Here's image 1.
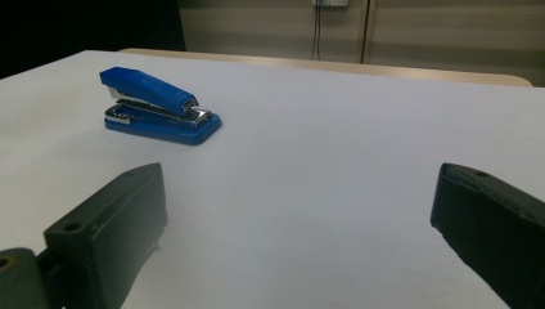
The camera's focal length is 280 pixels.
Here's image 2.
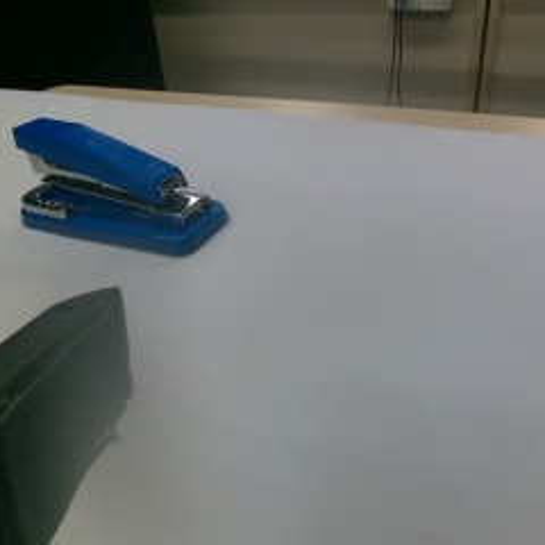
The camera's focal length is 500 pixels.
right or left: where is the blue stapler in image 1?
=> left
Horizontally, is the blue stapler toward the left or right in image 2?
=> left
